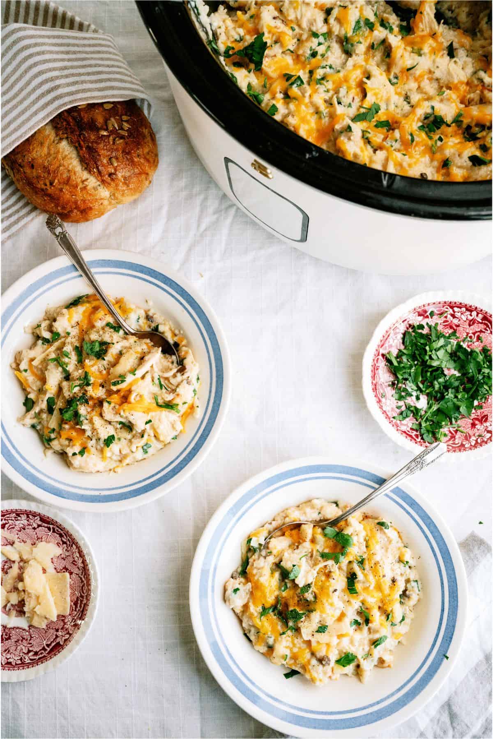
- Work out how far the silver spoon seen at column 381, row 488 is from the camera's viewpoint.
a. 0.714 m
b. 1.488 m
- a.
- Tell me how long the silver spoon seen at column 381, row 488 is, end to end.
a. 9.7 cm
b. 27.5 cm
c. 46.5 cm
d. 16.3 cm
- d.
